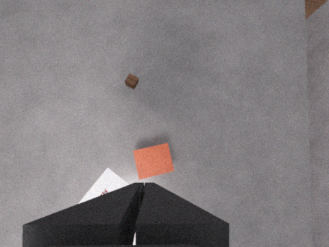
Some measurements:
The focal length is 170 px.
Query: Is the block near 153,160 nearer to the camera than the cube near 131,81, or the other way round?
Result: The block.
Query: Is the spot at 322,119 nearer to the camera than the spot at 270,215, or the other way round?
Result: The spot at 270,215.
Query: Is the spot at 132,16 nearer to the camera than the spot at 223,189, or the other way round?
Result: The spot at 223,189.
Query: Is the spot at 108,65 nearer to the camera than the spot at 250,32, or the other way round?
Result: The spot at 108,65.
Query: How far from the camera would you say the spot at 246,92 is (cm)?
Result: About 44.7 centimetres.
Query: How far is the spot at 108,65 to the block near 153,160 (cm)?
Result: About 25.9 centimetres.
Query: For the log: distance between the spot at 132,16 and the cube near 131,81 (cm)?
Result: About 19.2 centimetres.
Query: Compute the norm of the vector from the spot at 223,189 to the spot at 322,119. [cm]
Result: About 42.7 centimetres.
